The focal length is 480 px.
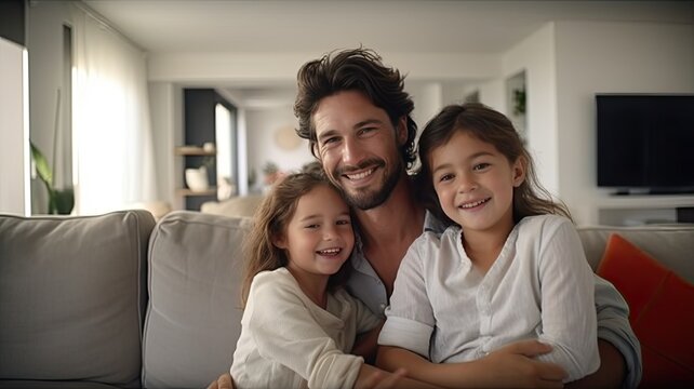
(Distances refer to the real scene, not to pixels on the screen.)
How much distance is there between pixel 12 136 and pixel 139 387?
1.52m

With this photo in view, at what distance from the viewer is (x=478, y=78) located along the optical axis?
5789 mm

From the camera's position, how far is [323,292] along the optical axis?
1120mm

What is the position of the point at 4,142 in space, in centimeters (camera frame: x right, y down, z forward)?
(-145, -22, 203)

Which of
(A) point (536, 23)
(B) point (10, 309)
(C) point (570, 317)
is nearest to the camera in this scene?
(C) point (570, 317)

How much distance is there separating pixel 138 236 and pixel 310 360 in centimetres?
66

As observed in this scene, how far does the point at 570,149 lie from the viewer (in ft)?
12.9

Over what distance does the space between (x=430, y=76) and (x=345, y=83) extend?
4.84 meters

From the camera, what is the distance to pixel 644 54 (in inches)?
72.3

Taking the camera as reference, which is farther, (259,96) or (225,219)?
(259,96)

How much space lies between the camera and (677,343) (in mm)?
1077

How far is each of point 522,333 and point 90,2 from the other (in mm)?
4327

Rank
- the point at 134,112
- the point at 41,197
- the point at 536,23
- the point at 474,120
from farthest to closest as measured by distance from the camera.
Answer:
the point at 134,112 → the point at 536,23 → the point at 41,197 → the point at 474,120

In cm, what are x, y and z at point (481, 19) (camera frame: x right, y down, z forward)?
(119, -155, 426)

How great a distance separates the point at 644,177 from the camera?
163 cm

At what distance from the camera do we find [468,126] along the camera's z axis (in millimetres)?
954

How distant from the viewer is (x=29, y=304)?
1.17 m

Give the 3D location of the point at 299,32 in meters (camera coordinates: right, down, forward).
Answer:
(-0.46, -1.58, 4.69)

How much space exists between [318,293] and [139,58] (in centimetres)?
518

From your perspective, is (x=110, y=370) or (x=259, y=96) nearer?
(x=110, y=370)

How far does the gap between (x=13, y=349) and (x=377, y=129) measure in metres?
1.03

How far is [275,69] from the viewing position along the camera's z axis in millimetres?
5500

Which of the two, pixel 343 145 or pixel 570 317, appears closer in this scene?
pixel 570 317
